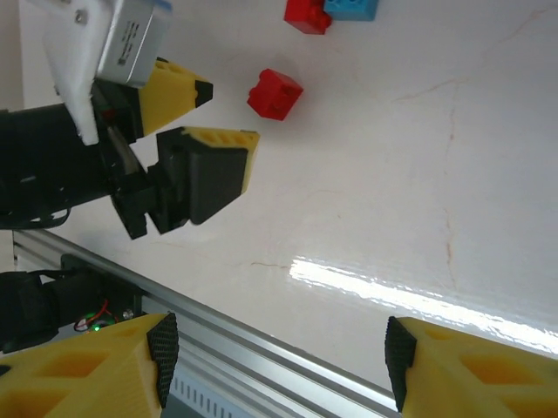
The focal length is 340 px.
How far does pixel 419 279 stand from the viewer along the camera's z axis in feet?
0.788

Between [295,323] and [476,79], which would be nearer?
[476,79]

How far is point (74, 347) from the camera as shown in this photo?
7.1 centimetres

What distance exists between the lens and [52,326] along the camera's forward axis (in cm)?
40.9

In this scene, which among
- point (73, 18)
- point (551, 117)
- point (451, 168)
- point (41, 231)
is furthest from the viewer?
point (41, 231)

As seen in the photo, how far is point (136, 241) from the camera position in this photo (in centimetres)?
43.2

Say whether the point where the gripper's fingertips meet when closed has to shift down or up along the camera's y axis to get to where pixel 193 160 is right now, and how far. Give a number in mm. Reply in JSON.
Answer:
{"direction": "up", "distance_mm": 59}

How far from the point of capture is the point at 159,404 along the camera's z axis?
82 mm

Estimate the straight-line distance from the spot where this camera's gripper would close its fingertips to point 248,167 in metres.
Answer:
0.131

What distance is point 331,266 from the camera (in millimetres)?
279

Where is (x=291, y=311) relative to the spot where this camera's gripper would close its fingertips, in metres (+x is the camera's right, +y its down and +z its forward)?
(0.011, 0.058, 0.212)

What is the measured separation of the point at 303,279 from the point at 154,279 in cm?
21.4

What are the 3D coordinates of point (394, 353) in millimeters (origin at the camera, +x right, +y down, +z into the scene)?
(30, 37, 88)

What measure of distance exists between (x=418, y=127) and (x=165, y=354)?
0.693ft

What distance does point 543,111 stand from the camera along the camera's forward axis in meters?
0.192

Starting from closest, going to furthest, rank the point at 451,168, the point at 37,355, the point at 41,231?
the point at 37,355 < the point at 451,168 < the point at 41,231

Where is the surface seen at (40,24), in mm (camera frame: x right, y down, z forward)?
(-358, -279, 513)

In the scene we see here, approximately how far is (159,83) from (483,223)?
0.764 feet

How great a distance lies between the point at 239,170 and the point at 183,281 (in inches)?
8.94

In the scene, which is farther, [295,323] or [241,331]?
[241,331]

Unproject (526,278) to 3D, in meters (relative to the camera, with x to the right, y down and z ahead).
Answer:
(0.150, 0.042, 0.205)

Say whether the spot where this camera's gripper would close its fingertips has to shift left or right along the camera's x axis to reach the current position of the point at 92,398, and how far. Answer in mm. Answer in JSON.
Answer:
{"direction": "left", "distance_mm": 31}

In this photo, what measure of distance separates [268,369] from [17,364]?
0.974ft

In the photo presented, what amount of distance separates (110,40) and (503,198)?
0.228 metres

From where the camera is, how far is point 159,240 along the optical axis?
40.5cm

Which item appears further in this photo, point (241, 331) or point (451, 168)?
point (241, 331)

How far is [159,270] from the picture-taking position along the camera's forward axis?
0.411m
